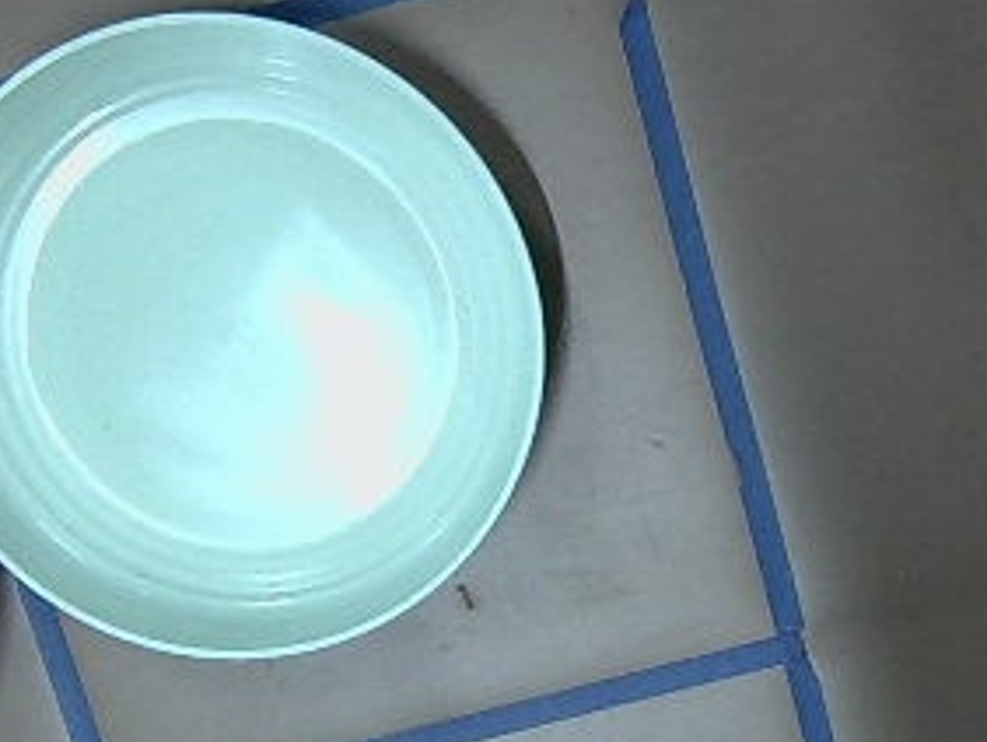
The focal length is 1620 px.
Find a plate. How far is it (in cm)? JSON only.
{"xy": [222, 334], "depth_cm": 51.2}
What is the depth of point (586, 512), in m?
0.525
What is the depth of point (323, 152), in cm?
50.0
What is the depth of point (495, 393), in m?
0.505
